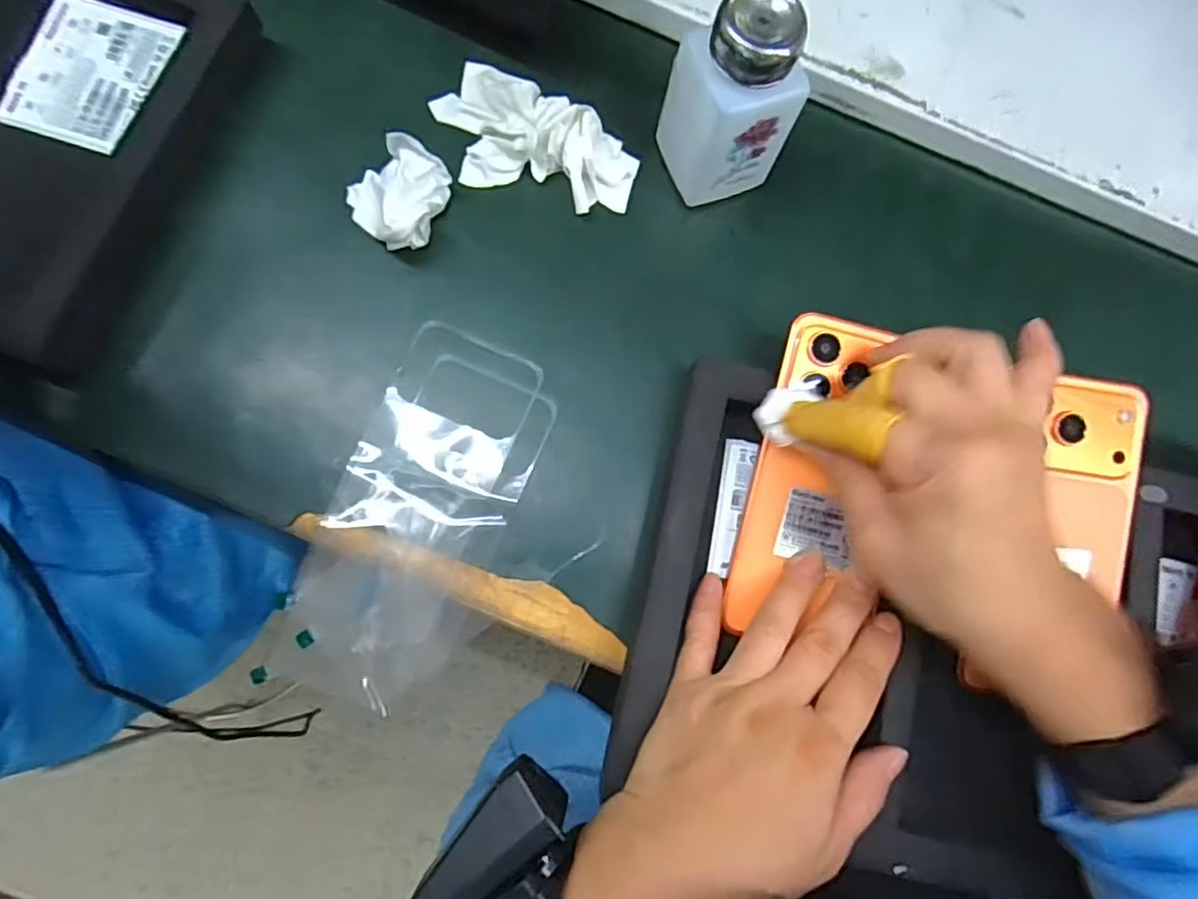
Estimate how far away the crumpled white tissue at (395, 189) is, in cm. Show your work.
Endpoints: (432, 153), (371, 237)
Actual size ≈ 5.6 cm
Size in pixels = sqrt((432 - 371)^2 + (237 - 153)^2) = 104 px
Focal length ≈ 650 px
Distance from the camera = focal length * actual size / size in pixels = 650 * 5.6 / 104 = 35.0 cm
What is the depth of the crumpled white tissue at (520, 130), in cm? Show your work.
Endpoints: (428, 103), (638, 172)
Actual size ≈ 12.4 cm
Size in pixels = sqrt((638 - 428)^2 + (172 - 103)^2) = 221 px
Distance from the camera = focal length * actual size / size in pixels = 650 * 12.4 / 221 = 36.5 cm
